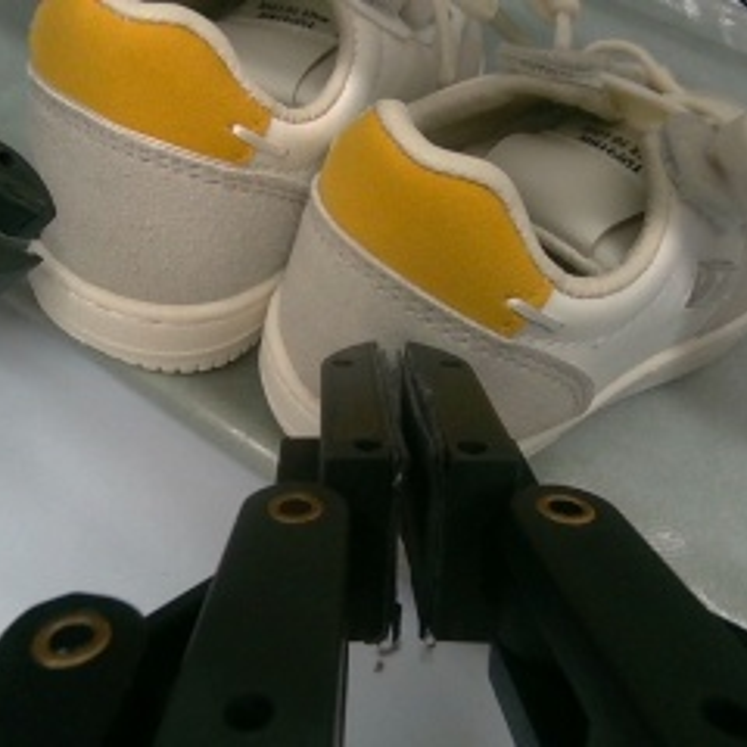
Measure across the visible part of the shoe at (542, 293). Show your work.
Physical size ~ 6.9 cm
Opposite edges: (530, 453), (561, 52)
Apparent size = sqrt((561 - 530)**2 + (453 - 52)**2) = 402 px
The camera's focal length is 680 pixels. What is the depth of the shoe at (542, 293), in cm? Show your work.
Depth = focal length * physical size / apparent size = 680 * 6.9 / 402 = 11.7 cm
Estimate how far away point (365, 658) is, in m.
0.128
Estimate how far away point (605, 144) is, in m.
0.109
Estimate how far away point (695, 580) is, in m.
0.139
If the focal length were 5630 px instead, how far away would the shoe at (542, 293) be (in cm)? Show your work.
Depth = focal length * physical size / apparent size = 5630 * 6.9 / 402 = 96.6 cm
